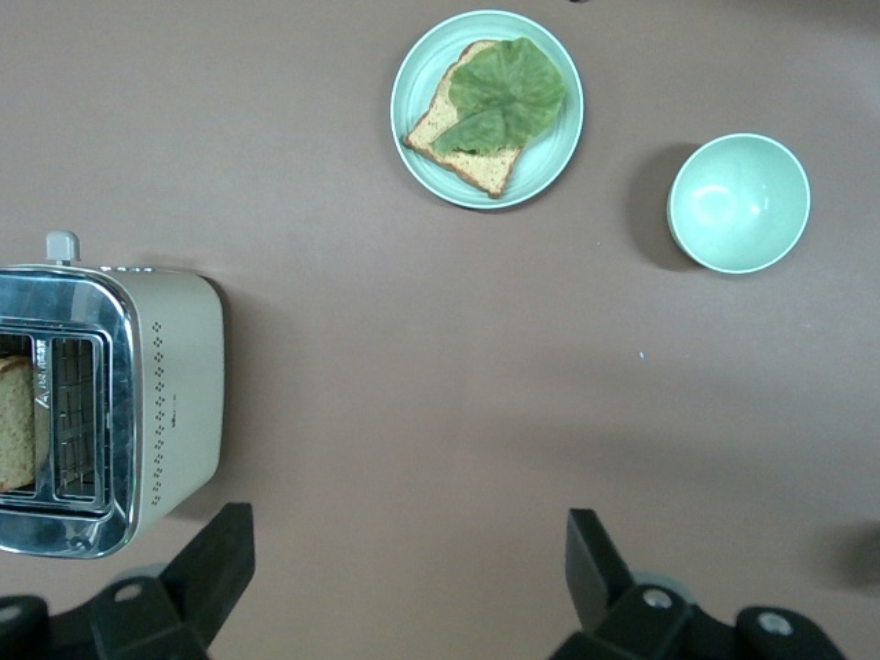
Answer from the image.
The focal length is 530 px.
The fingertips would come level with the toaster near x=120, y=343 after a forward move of 272 millimetres.
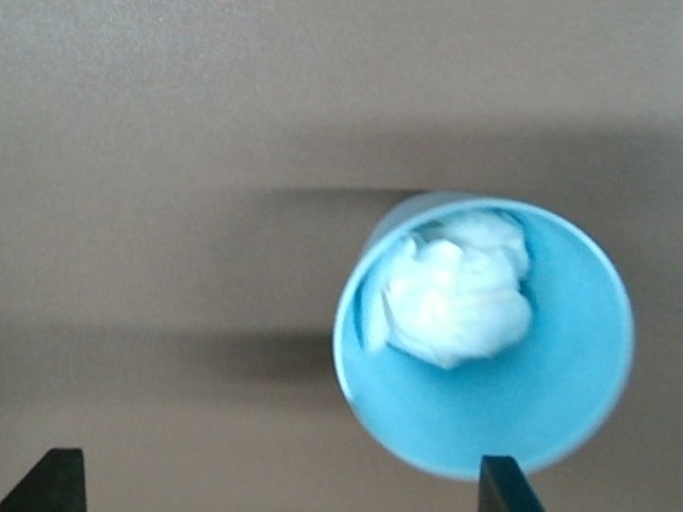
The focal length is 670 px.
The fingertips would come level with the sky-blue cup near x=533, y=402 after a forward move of 41 millimetres.
